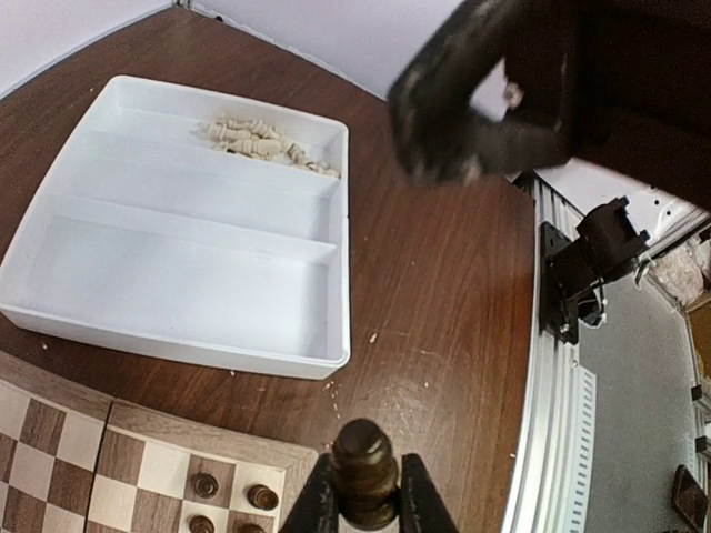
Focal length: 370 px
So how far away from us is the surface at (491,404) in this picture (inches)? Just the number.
13.4

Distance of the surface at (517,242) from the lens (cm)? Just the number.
48.4

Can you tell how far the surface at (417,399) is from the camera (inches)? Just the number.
12.3

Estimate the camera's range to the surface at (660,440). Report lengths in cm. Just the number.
42.5

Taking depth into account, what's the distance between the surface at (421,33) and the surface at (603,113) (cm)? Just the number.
51.6

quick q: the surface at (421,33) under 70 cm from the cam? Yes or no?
yes

